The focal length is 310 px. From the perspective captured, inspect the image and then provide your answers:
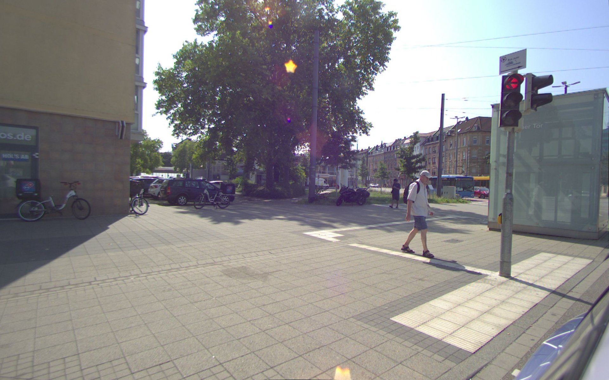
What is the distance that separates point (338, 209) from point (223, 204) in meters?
6.58

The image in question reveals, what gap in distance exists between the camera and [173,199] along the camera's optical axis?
1824 cm

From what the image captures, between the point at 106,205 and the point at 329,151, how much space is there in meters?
13.4

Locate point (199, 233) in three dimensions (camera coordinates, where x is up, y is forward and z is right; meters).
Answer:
(-1.20, 8.30, -2.65)

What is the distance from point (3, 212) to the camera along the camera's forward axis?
9467 millimetres

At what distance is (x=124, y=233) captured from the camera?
318 inches

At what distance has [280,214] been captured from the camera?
41.9 ft

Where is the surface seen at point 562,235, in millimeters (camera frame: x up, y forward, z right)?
(-1392, 9309, 7761)

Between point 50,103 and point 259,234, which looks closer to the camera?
point 259,234

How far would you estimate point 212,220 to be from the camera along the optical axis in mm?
10670

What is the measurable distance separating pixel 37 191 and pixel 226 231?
234 inches

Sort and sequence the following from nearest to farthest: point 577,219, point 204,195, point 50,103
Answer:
1. point 577,219
2. point 50,103
3. point 204,195

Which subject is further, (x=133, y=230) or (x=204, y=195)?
(x=204, y=195)

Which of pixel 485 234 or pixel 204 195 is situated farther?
pixel 204 195

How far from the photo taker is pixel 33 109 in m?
9.75

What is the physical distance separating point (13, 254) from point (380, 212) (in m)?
12.9

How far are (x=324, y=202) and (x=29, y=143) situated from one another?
44.7ft

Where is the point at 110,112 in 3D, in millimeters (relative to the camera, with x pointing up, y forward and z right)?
(2495, 11014, -6658)

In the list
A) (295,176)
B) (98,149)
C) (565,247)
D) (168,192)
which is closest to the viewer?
(565,247)

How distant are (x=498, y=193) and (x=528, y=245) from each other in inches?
130

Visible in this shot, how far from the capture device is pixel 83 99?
10.5m

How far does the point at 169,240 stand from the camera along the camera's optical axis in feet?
24.3

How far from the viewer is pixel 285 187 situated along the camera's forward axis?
29.0 meters
